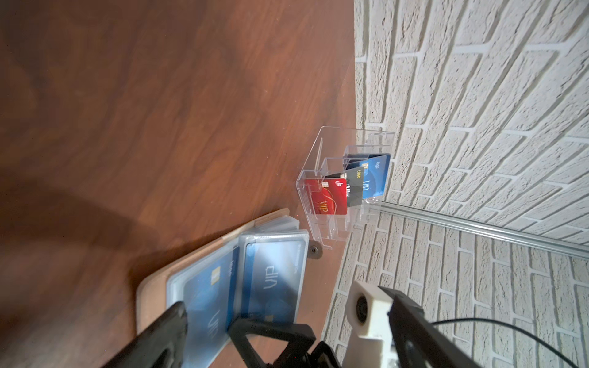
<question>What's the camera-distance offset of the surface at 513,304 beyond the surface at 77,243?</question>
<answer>approx. 22.5 inches</answer>
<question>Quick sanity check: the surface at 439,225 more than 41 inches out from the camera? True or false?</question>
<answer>false</answer>
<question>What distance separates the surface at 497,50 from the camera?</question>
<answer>approx. 13.5 inches</answer>
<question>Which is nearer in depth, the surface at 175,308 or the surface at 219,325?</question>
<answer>the surface at 175,308</answer>
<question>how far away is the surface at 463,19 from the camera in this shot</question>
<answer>approx. 12.9 inches</answer>
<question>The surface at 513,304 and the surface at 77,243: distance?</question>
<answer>approx. 40.7 inches</answer>
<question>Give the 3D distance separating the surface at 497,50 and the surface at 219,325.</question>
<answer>approx. 21.3 inches</answer>
